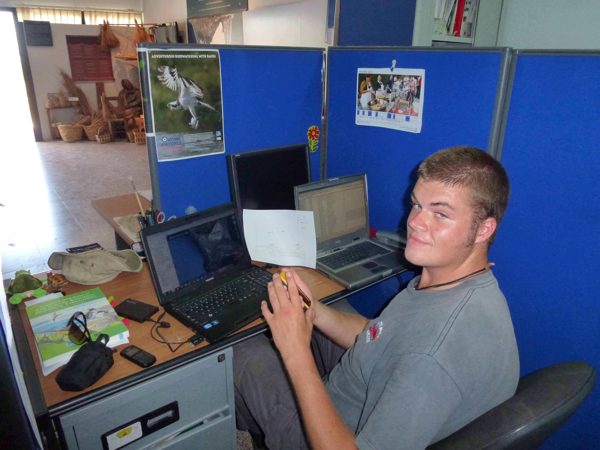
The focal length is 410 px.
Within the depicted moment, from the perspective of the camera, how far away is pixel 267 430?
121 cm

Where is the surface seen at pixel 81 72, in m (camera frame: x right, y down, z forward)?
(-4.28, -2.98, 7.96)

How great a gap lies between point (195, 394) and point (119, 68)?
8681 millimetres

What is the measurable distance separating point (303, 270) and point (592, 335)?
99cm

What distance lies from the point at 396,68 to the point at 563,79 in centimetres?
60

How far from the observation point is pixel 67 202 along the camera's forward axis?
4492mm

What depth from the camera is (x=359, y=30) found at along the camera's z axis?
2.29m

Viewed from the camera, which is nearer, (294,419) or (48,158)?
(294,419)

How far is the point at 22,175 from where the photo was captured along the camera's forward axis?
217 inches

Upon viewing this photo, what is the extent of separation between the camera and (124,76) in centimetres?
840

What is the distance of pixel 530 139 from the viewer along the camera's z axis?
4.42 ft

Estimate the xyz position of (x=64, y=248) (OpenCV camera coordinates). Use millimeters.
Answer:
(-1966, 199, 3393)

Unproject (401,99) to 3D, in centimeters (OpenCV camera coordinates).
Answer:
(41, -51, 165)

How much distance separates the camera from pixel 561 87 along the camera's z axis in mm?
1248

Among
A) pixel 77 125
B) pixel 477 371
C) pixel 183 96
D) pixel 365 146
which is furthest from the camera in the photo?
pixel 77 125

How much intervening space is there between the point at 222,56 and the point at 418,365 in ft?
4.28

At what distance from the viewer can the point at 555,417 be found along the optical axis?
761 mm

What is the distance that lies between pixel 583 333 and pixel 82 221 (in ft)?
13.4

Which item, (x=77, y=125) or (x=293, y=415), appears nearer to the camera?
(x=293, y=415)

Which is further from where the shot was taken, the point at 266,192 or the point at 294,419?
the point at 266,192

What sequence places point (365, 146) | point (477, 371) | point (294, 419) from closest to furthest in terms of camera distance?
point (477, 371) → point (294, 419) → point (365, 146)

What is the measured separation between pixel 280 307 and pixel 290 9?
165 inches

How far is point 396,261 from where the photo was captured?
5.38 ft
